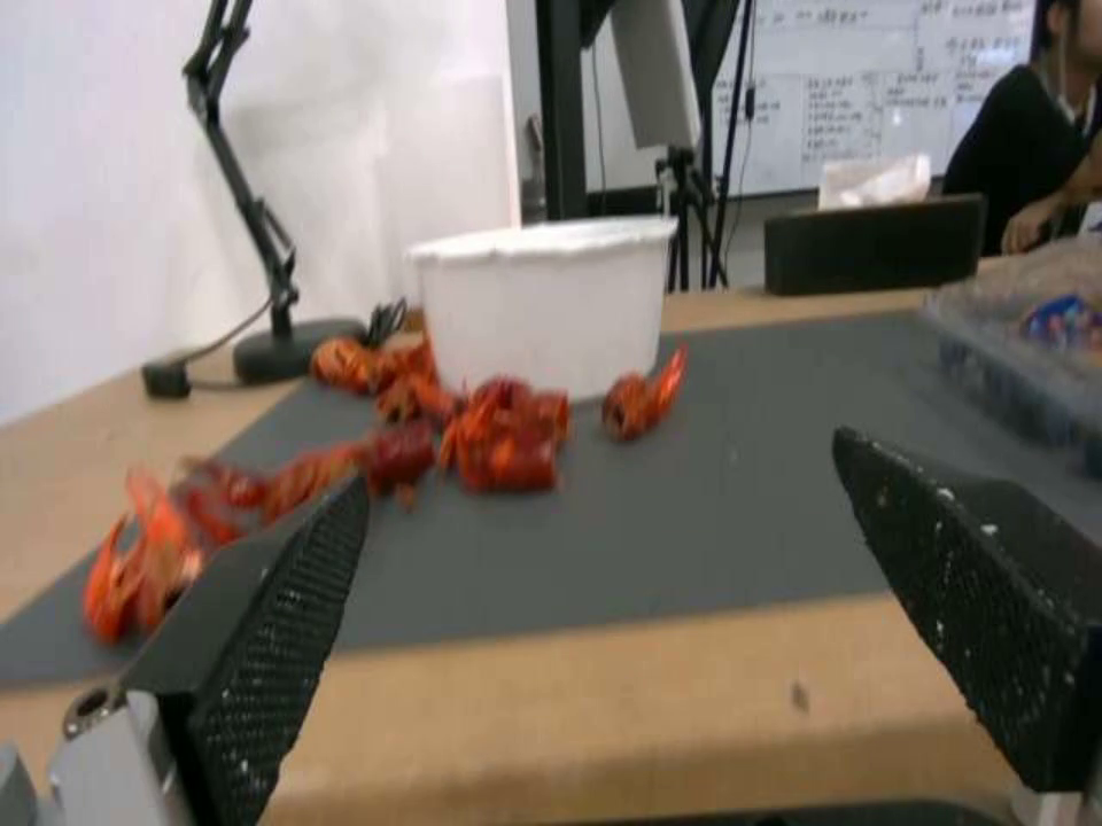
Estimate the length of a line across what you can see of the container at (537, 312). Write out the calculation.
True size ≈ 17.9 cm
Edge pixels: (426, 320), (662, 304)
Size in pixels = √((662 − 426)² + (320 − 304)²) = 237 px
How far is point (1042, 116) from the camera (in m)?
1.514
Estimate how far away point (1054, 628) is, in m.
0.067
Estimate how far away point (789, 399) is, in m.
0.382
